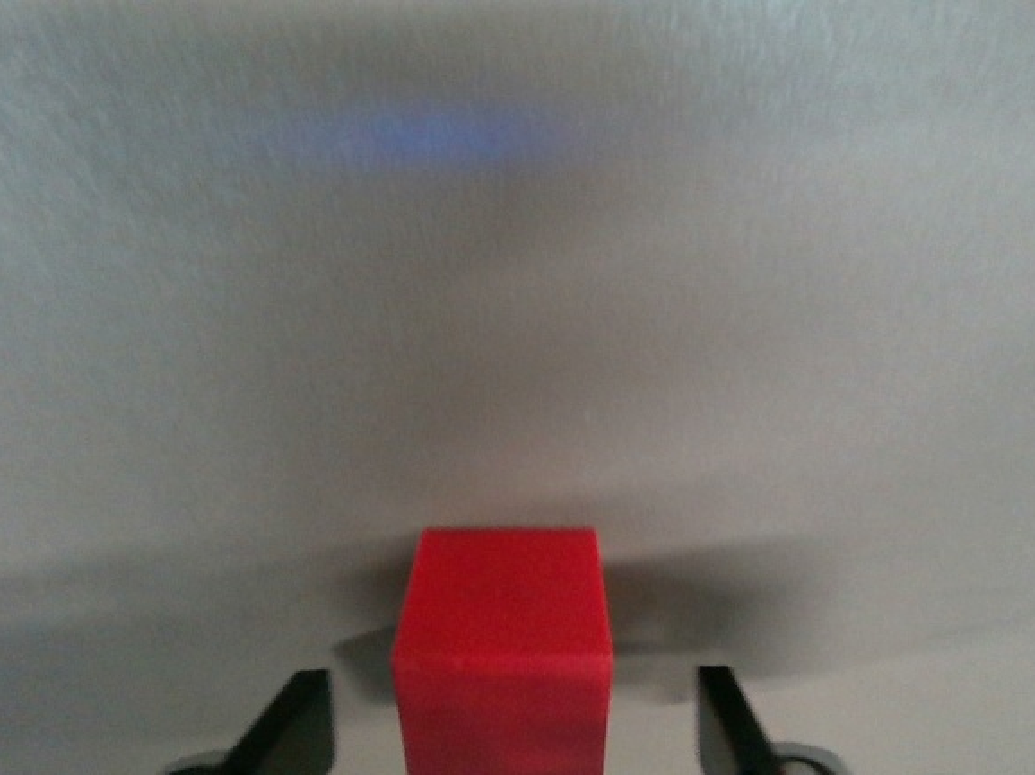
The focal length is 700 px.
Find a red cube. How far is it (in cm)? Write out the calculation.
Location: (503, 653)
Edge pixels: (393, 662), (612, 662)
Span in the image = 612 - 393 = 219 px
Physical span ≈ 3.6 cm
Distance from the camera = focal length · physical span / span in the image = 700 · 3.6 / 219 = 11.5 cm
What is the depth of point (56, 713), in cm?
15.9
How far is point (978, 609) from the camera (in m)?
0.15
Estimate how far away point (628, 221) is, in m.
0.11
